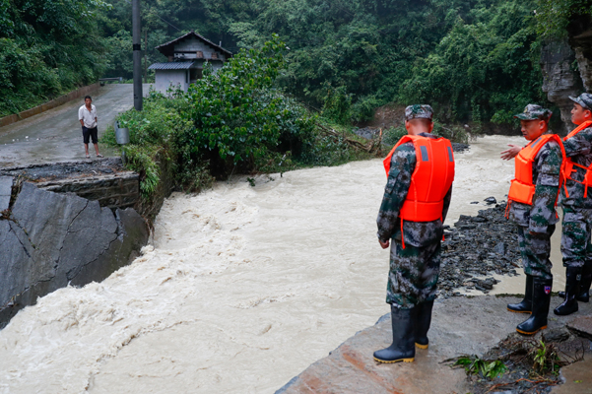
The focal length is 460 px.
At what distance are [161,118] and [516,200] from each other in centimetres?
937

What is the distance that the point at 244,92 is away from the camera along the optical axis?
40.4ft

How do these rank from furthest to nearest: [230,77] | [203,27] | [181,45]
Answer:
[203,27] > [181,45] > [230,77]

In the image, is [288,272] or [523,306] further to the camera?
[288,272]

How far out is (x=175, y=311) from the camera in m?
5.66

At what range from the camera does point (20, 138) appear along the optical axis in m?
10.7

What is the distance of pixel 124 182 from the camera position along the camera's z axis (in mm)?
7728

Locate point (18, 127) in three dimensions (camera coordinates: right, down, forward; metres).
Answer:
(-7.16, -1.82, 12.28)

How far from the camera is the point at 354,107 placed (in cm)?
3115

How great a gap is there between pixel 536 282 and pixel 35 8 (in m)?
20.0

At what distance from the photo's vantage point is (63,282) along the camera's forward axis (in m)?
6.05

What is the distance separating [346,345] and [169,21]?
3923 centimetres

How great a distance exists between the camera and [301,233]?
8.64 metres

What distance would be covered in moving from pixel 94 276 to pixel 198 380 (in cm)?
291

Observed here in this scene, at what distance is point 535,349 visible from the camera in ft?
10.2

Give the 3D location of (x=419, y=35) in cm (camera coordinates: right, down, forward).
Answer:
(926, -1212, 3342)

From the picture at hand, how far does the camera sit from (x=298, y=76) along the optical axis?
32.4 m

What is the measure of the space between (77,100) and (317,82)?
17.8 m

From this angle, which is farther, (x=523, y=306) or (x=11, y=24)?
(x=11, y=24)

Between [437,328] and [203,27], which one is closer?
[437,328]

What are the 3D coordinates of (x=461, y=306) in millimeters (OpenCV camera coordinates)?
(1571, 1038, 4324)

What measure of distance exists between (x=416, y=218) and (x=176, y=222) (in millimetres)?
7171

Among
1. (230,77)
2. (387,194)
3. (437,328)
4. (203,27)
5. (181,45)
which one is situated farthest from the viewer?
(203,27)
